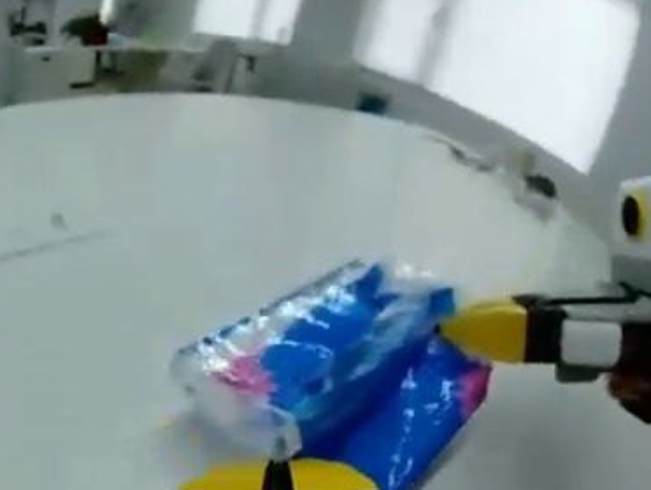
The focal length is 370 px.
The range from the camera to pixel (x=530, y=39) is 1.66 meters.
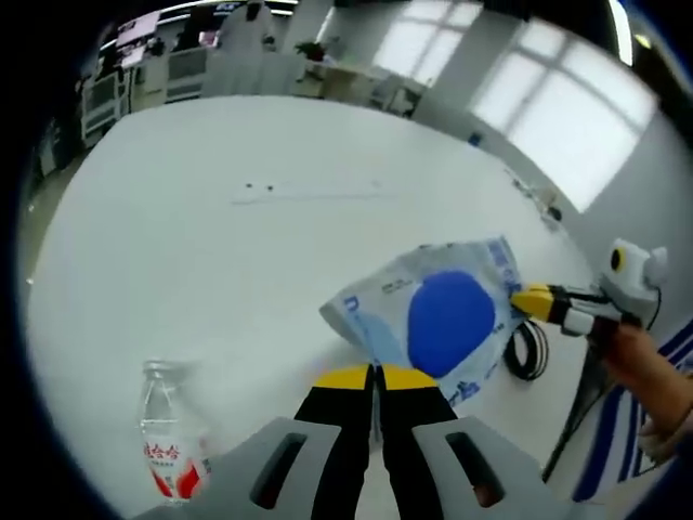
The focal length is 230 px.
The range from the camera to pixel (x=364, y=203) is 0.37 meters.
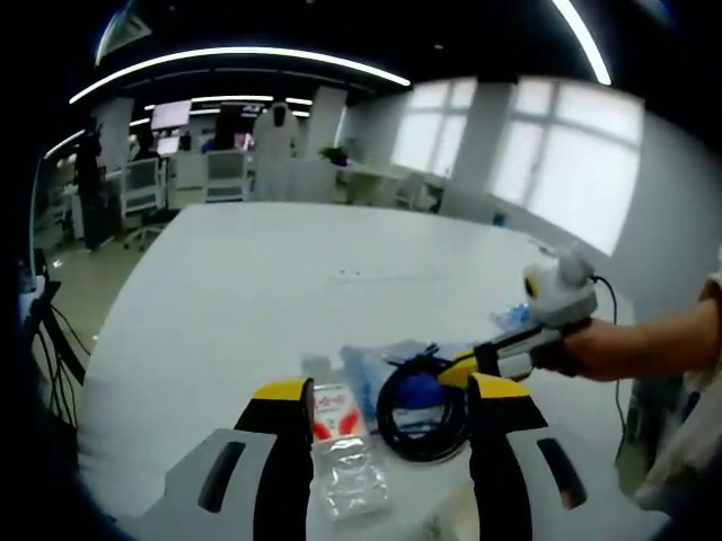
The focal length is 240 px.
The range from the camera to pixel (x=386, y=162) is 4.32 meters.
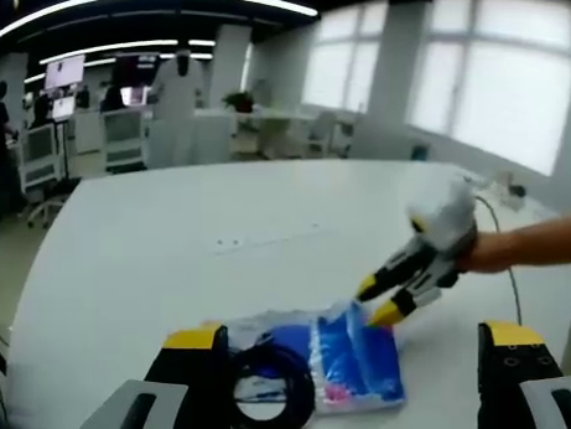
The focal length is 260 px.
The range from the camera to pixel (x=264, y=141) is 3.95 meters.
